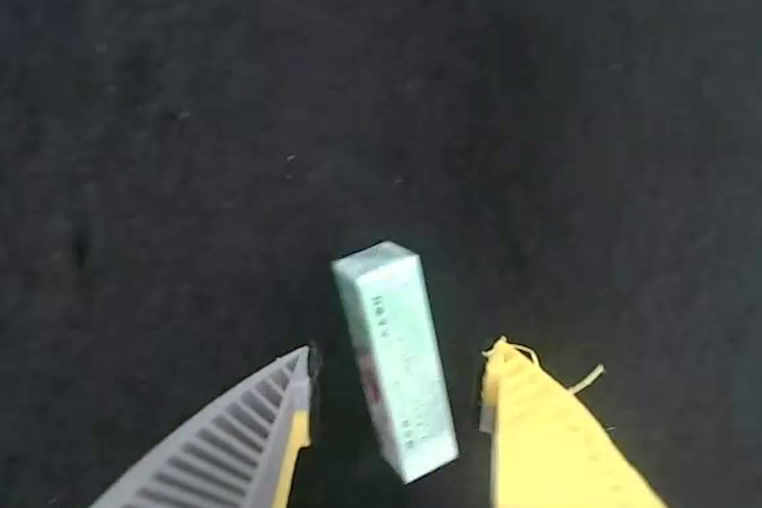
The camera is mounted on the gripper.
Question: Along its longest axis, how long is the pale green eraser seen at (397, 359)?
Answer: Roughly 6.4 cm.

